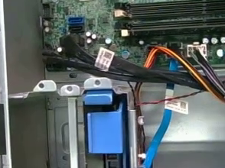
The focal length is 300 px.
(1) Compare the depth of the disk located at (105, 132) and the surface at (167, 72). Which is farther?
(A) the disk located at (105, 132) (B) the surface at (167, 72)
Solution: (B)
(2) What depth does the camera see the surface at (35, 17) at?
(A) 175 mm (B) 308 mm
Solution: (B)
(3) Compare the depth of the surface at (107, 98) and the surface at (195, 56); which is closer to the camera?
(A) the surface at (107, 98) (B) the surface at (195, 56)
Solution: (A)
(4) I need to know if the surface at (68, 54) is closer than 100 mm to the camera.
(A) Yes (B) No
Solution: (B)
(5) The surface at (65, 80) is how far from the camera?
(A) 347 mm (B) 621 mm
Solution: (A)
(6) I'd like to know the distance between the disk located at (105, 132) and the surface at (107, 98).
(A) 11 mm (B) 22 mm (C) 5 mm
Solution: (B)
